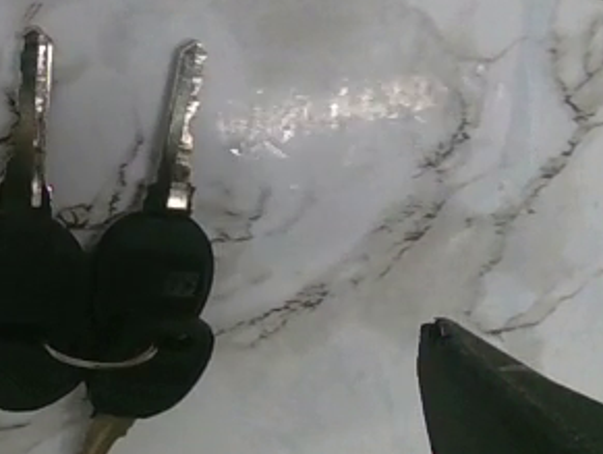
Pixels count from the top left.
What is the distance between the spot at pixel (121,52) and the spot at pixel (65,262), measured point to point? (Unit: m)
about 0.04 meters
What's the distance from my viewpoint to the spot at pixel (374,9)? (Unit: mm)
about 176 millimeters
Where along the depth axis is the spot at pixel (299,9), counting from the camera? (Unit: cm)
about 17 centimeters
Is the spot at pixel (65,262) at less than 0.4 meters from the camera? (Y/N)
Y
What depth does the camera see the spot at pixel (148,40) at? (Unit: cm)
about 16 centimeters
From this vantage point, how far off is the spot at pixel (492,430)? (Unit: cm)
about 11 centimeters
